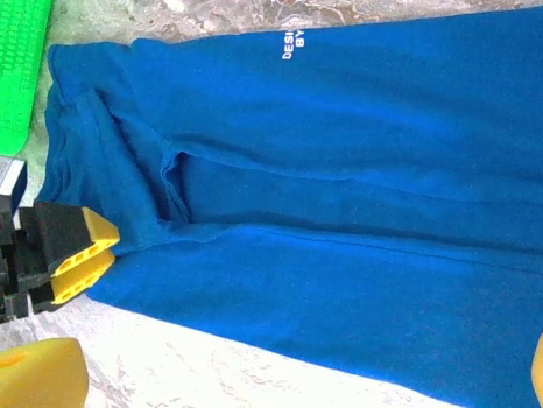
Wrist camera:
sensor-to-point (150, 79) distance: 17.2 in
proximity winner point (12, 50) vs point (434, 95): point (434, 95)
point (512, 216) camera range: 9.9 in
point (350, 337) camera range: 12.1 in
d(point (350, 337), point (150, 79)): 11.7 in
point (527, 21) depth value: 9.9 in
true distance point (434, 95) to point (527, 21): 2.6 in
point (394, 308) range from camera: 11.4 in
